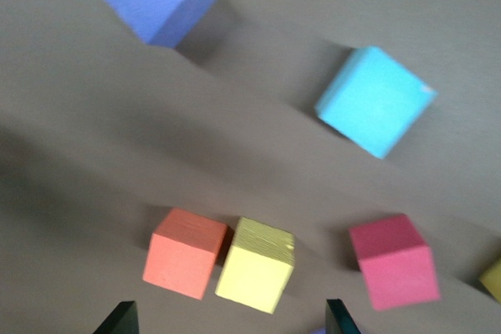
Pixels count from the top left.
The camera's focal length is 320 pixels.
Out of the purple block at (x=161, y=15) and the pink block at (x=395, y=256), the one positioned farther from the gripper's fingertips is the purple block.
The pink block at (x=395, y=256), compared to the orange block at (x=186, y=242), appears on the right side in the image.
If the robot picked up the yellow block at (x=259, y=264), it would carry it to the purple block at (x=161, y=15) by moving it to the left in the frame.
Sliding the orange block at (x=186, y=242) over to the purple block at (x=161, y=15) would move it in the image in this vertical direction: up.
